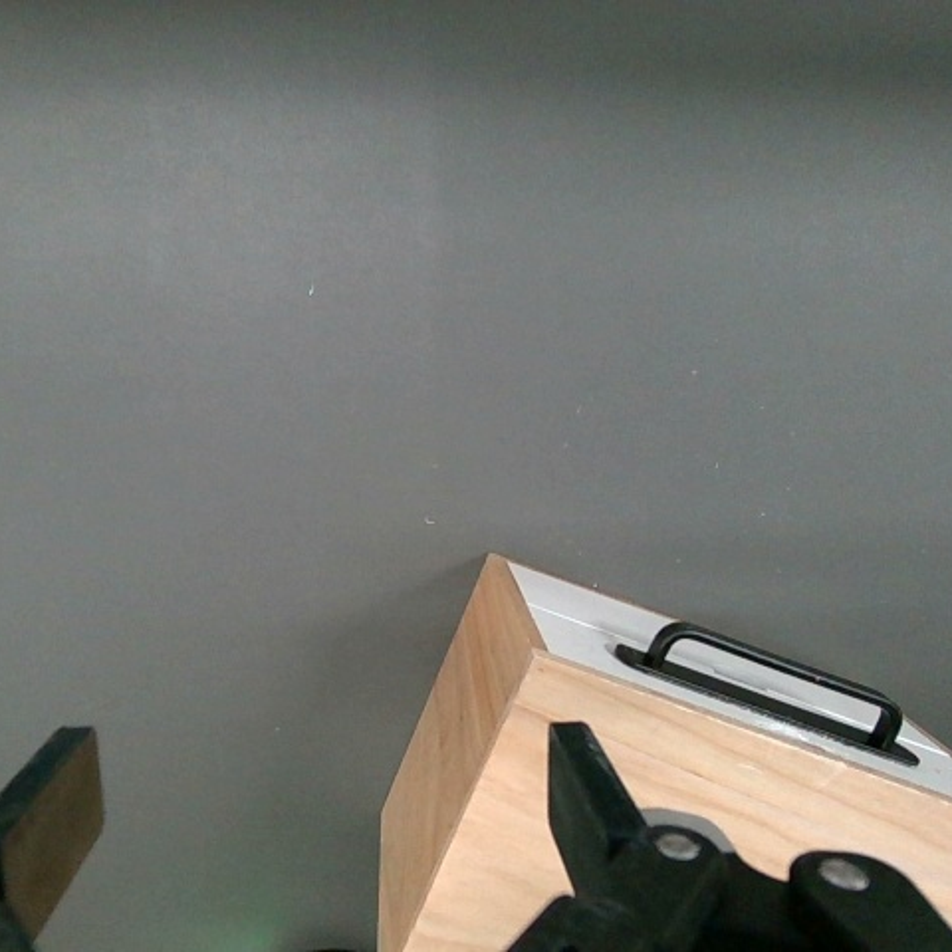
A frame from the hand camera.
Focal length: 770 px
To be in line with the handle seen at x=776, y=687, the fingertips should slide 27.3 cm right.
Looking through the camera, the handle seen at x=776, y=687 is about 50.1 cm away.
